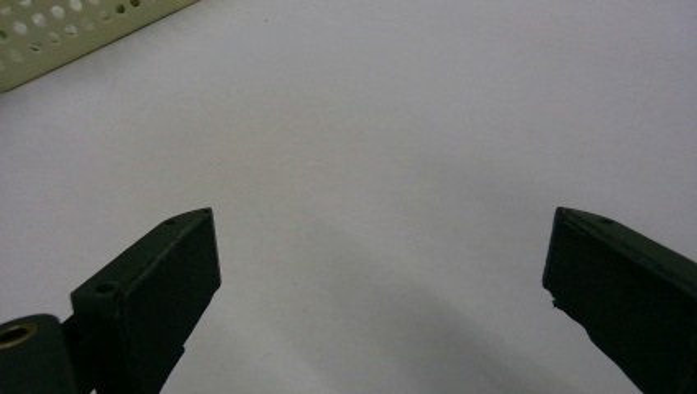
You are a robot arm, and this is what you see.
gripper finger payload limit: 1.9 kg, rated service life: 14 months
> How far does the point at 175,35 lie from the point of view of this shot?
32.6 centimetres
> Answer this for the image: the point at 346,107 closer to the camera than the point at 369,337?
nope
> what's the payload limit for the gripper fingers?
1.9 kg
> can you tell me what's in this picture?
two dark gripper fingers are held open over a plain pale surface, with part of a yellowish-green item with holes in it at the top left.
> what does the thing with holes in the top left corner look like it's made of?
it looks like it's made of plastic.
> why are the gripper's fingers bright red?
they're not red, they're black or very dark
> Please determine how far apart the basket at 66,41 and the point at 518,289 are.
38.7 centimetres
> 20 centimetres — is the basket at 66,41 closer than that to the camera?
nope
